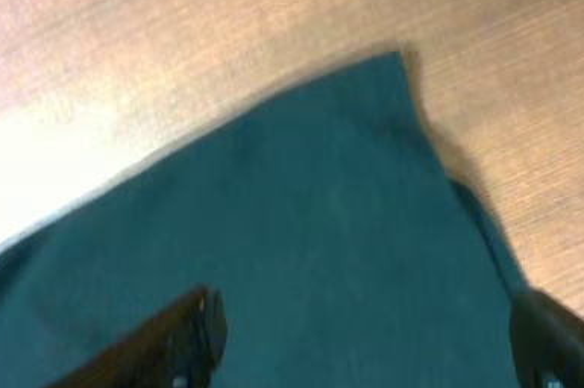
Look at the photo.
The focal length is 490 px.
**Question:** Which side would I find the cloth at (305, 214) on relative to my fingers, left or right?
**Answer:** left

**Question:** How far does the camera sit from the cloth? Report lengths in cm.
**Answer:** 26 cm

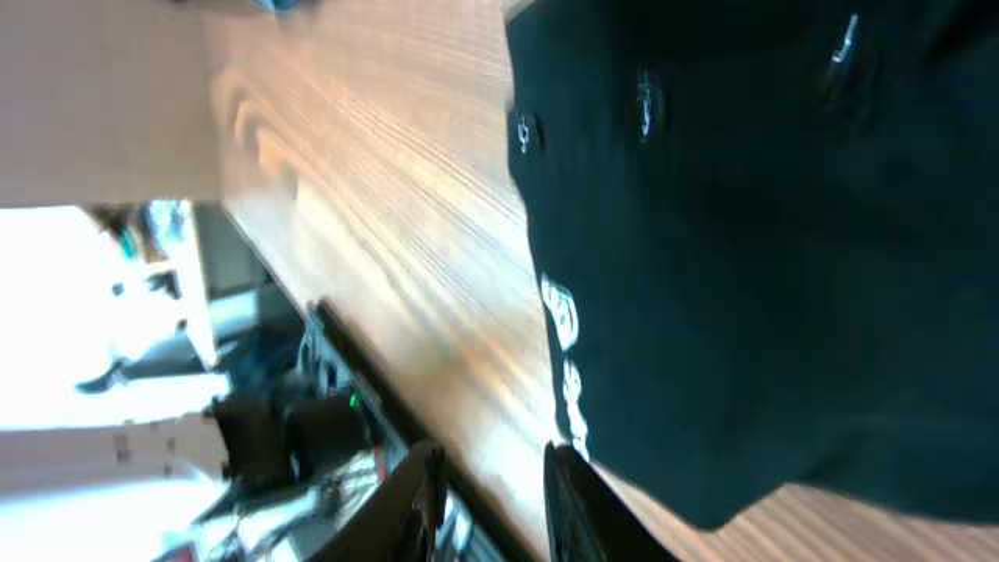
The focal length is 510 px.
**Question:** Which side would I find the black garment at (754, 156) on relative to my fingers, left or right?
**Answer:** right

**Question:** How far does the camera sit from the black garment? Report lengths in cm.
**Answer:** 16 cm

